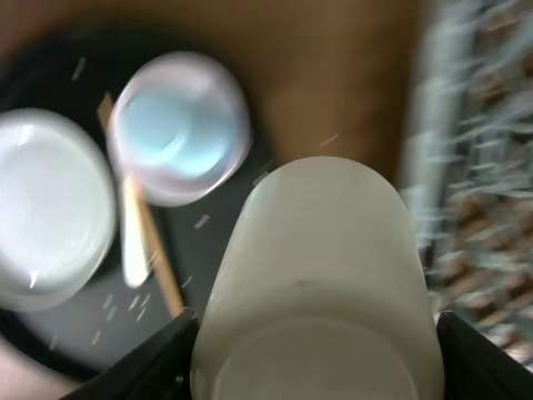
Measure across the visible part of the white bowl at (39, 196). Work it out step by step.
Actual size ≈ 21.0 cm
Edge pixels: (40, 110), (40, 309)
Size in pixels = 309 - 110 = 199 px
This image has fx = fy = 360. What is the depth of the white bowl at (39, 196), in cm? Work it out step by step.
Distance = focal length * actual size / size in pixels = 360 * 21.0 / 199 = 38.0 cm
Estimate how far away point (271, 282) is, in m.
0.073
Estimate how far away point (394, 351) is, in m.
0.071
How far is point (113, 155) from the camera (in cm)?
36.5
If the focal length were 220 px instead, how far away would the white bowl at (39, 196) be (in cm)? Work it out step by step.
Distance = focal length * actual size / size in pixels = 220 * 21.0 / 199 = 23.2 cm
